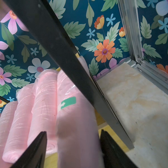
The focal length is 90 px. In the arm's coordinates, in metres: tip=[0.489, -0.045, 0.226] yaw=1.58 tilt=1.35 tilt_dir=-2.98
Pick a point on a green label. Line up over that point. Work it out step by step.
Green label: at (67, 102)
Where the gripper would land: (75, 137)
Gap right in the picture ≈ 0.003 m
Gap up in the picture ≈ 0.027 m
Picture right, in the arm's axes = (cos(yaw), sin(yaw)) = (cos(1.58), sin(1.58)) = (-0.009, 1.000)
Picture up, in the arm's axes = (-sin(yaw), cos(yaw)) = (-1.000, -0.009)
Move = gap right · picture right + gap up · picture up = 0.003 · (-0.009, 1.000) + 0.027 · (-1.000, -0.009) = (-0.027, 0.003) m
Goal = tip + move = (0.489, -0.045) + (-0.027, 0.003) = (0.462, -0.042) m
Distance to move = √((-0.027)² + 0.003²) = 0.027 m
Lined up to begin with (within 0.02 m)? 0.027 ≥ 0.02, so no
